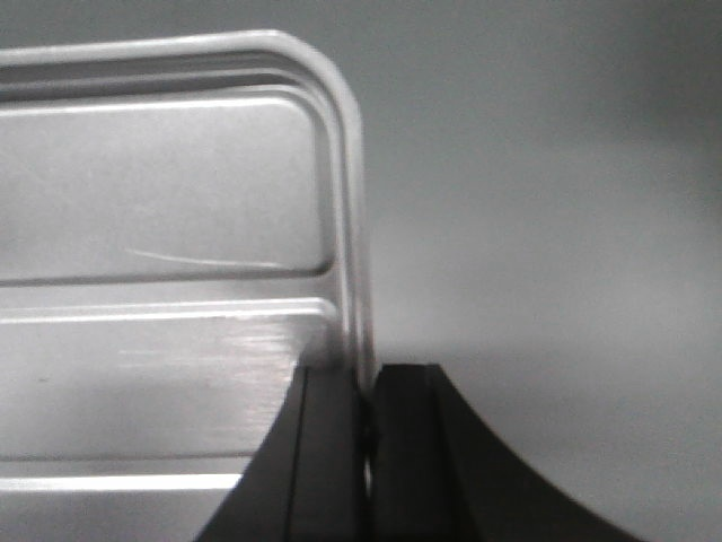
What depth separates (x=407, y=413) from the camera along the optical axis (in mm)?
92

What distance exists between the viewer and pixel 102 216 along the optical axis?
119 millimetres

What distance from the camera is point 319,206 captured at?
114 mm

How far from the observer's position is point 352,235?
0.112 m

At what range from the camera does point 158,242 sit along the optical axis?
119 mm

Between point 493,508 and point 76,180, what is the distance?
0.102 m

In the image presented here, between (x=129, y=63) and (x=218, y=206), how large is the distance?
3.1 centimetres

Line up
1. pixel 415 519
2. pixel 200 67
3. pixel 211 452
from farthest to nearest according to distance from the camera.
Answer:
1. pixel 211 452
2. pixel 200 67
3. pixel 415 519

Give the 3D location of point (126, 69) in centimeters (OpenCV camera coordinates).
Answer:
(-4.5, -3.5, 10.8)

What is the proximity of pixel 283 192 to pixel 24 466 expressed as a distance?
9.0 cm

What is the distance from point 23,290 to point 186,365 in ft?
0.127

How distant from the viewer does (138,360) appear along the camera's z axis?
125mm

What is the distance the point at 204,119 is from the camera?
0.372ft

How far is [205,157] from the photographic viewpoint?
0.115 m

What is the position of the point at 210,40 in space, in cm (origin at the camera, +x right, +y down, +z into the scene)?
(-2.8, -3.9, 10.4)

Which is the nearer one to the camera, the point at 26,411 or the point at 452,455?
the point at 452,455

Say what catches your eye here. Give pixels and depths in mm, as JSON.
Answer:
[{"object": "tray", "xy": [158, 225], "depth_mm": 118}]

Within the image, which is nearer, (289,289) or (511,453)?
(511,453)
